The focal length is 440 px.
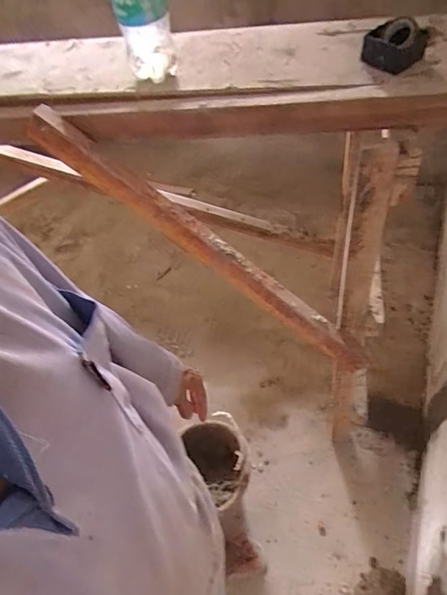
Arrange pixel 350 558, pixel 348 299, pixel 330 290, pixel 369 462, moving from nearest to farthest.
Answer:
pixel 348 299 < pixel 350 558 < pixel 369 462 < pixel 330 290

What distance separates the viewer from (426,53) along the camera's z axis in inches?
27.73

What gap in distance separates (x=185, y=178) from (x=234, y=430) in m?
1.202

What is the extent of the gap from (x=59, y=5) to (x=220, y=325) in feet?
3.982

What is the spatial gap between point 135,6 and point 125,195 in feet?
0.914

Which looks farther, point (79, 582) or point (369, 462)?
point (369, 462)

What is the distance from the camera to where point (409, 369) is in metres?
1.470

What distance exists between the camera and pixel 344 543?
3.831 ft

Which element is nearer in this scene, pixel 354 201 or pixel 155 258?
pixel 354 201

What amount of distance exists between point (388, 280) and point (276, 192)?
59.1 cm

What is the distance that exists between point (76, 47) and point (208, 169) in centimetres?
116.8

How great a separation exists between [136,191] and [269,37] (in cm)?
34.4

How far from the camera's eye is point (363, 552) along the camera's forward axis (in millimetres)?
1153

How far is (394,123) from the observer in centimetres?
66.3

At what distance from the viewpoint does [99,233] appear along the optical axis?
1.768m

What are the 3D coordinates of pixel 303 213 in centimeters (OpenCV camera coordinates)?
(34.3, -35.8, 187.0)

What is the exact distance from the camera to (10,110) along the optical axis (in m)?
0.699

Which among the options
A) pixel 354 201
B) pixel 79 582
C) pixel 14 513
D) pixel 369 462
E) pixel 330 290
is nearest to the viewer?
pixel 14 513

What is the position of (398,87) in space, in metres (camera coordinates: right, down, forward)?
(0.259, -0.311, 0.649)

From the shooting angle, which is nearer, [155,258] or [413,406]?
[413,406]

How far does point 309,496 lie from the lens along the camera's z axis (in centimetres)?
124.4

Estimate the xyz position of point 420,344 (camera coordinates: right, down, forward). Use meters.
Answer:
(0.696, 0.166, 1.545)

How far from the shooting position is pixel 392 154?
2.229ft
